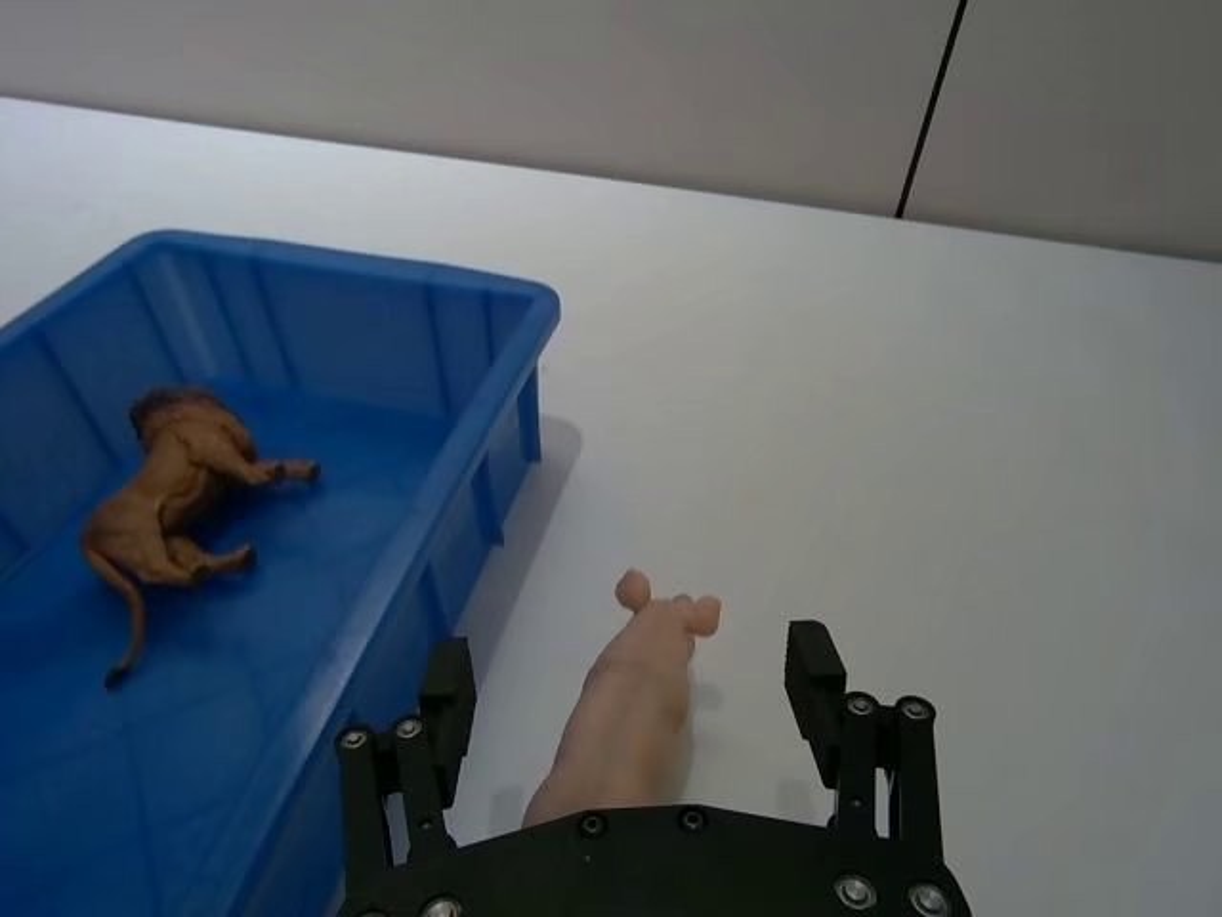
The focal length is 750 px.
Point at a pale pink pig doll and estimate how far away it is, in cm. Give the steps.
Location: (621, 744)
Opposite edges: (581, 695), (682, 736)
Apparent size = √((682 − 581)² + (736 − 695)²) = 109 px
True size ≈ 2.8 cm
Distance from the camera = focal length × true size / apparent size = 750 × 2.8 / 109 = 19.3 cm
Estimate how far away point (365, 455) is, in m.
0.315
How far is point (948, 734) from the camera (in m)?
0.240
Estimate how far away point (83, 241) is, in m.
0.443
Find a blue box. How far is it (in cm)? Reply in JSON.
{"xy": [176, 791], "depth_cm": 21.8}
